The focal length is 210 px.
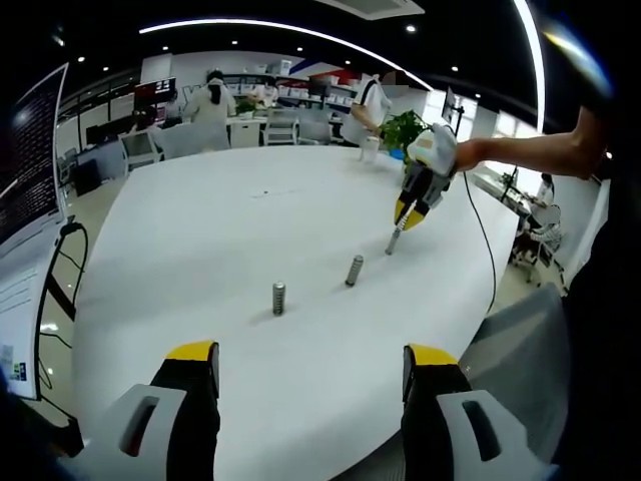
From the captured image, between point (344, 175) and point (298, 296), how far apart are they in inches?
23.87

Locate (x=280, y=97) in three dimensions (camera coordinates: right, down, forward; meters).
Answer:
(-0.880, -3.952, 4.440)

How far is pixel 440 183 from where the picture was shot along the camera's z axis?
12.22 inches

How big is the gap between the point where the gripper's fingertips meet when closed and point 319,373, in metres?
0.135

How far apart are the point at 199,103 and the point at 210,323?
2.542 metres

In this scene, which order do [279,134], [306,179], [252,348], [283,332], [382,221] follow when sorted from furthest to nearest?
[279,134] > [306,179] > [382,221] > [283,332] > [252,348]

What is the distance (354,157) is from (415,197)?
2.778 feet

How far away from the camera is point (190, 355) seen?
0.268ft

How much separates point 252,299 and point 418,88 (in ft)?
22.923

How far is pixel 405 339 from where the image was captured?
26.7 cm

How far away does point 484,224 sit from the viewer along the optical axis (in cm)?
69.3

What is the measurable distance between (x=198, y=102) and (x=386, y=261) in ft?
8.397

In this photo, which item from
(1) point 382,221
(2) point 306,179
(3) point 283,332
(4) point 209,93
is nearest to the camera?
(3) point 283,332

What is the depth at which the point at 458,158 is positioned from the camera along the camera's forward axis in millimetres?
282

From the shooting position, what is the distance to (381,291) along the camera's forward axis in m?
0.336

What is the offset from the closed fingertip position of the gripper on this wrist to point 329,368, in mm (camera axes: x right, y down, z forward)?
(13, 83, 110)

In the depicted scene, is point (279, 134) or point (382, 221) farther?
point (279, 134)

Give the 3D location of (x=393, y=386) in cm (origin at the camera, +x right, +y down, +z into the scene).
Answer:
(9.7, 16.9, 21.0)

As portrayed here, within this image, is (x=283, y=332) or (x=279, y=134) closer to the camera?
(x=283, y=332)

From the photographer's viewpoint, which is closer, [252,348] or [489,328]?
[252,348]

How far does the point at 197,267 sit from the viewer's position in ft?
1.048

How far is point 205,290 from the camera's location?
28.7 centimetres

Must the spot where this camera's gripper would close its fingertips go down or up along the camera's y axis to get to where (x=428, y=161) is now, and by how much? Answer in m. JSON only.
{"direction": "up", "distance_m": 0.195}

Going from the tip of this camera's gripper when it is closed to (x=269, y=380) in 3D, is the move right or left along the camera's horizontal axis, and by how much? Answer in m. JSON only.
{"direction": "left", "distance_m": 0.054}

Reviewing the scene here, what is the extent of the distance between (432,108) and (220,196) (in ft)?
20.950

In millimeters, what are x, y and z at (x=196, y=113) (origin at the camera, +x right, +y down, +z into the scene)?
(-1342, -1547, 1770)

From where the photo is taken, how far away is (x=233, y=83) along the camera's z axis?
3810mm
